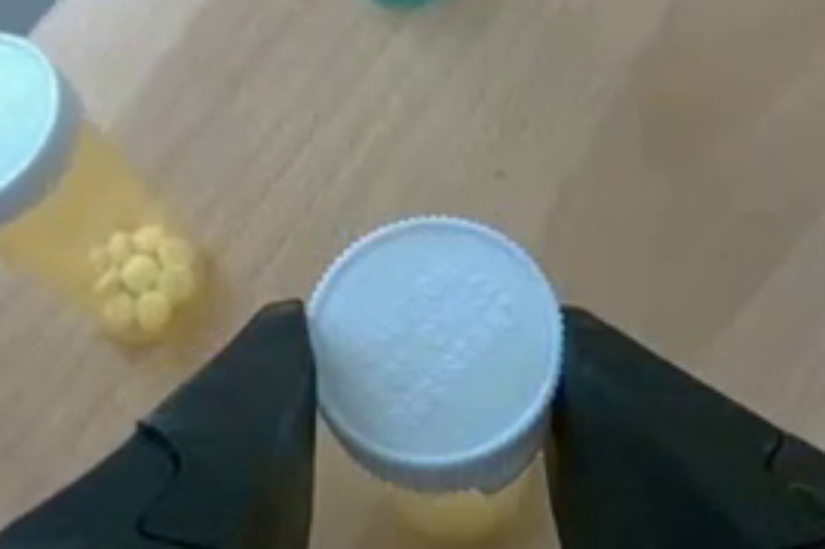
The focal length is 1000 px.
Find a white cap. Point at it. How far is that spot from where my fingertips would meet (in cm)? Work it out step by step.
Where the fingertips would meet: pixel (444, 356), depth ≈ 11.0 cm
White cap: pixel (430, 311), depth ≈ 9.9 cm
Forward = object depth − fingertip depth = 9.9 − 11.0 = -1.1 cm
Right of the fingertips ≈ -0.2 cm
Down from the fingertips ≈ -0.6 cm
Distance = √(forward² + right² + down²) = √((-1.1)² + (-0.2)² + (-0.6)²) = 1.3 cm
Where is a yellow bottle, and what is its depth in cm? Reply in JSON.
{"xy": [1, 176], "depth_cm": 12.3}
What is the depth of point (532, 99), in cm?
17.9
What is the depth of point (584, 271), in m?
0.163
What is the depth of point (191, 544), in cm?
5.8
